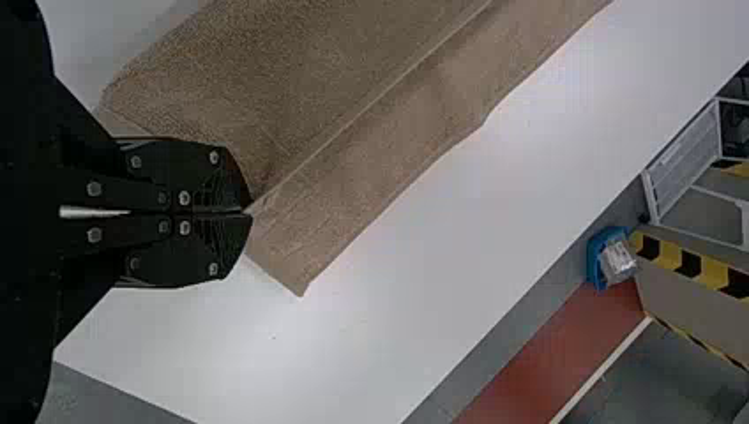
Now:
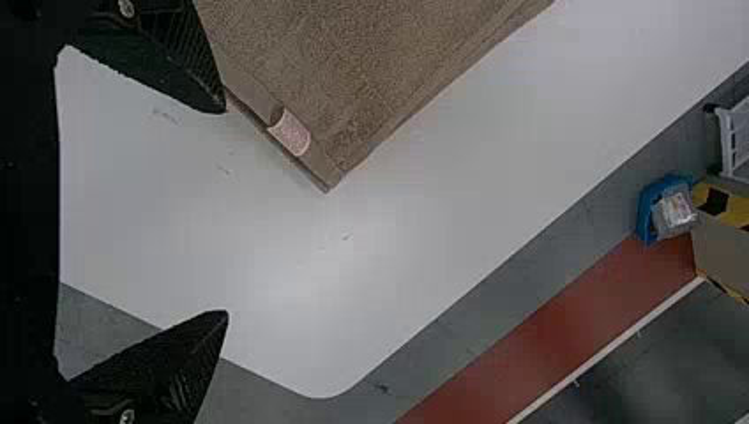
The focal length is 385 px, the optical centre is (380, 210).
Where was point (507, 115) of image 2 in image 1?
[488, 208]
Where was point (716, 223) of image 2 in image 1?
[653, 267]
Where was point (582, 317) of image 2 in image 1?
[549, 366]
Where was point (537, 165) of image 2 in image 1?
[513, 244]
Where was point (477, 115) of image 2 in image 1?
[465, 211]
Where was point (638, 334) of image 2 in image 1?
[603, 378]
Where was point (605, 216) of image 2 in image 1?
[559, 267]
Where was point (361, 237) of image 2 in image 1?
[374, 319]
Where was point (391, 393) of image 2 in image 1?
out of view
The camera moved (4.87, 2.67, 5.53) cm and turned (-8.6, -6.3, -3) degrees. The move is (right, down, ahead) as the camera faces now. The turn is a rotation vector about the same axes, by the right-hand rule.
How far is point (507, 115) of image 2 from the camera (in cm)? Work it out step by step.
Same point in image 1: (488, 208)
Lens distortion: small
Without the rotation = (488, 208) rotated by (8.6, 6.3, 3) degrees = (538, 156)
Parallax in y = 156 - 115 = 41 px
Pixels from centre = 156 - 210 = -54 px
Depth = (focal length * move down - pixels from centre * move ahead) / parallax = (385 * 2.67 - (-54) * 5.53) / 41 = (1027.95 - (-298.62)) / 41 = 1326.57 / 41 = 32.4 cm
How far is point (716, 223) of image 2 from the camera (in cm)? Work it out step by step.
Same point in image 1: (653, 267)
Lens distortion: small
Without the rotation = (653, 267) rotated by (8.6, 6.3, 3) degrees = (715, 228)
Parallax in y = 228 - 223 = 5 px, too small to triangulate
Estimated depth ~ 183.2 cm
